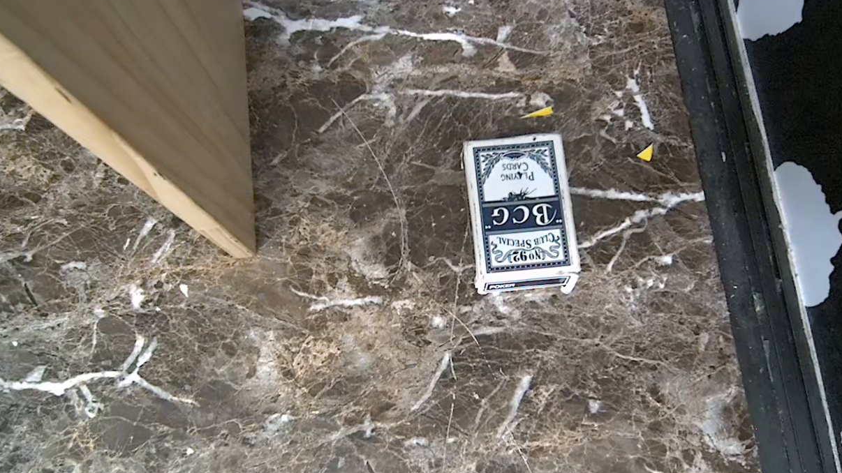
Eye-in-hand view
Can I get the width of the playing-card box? ~6cm.
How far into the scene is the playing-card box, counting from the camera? ~30cm.
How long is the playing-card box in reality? ~9cm.
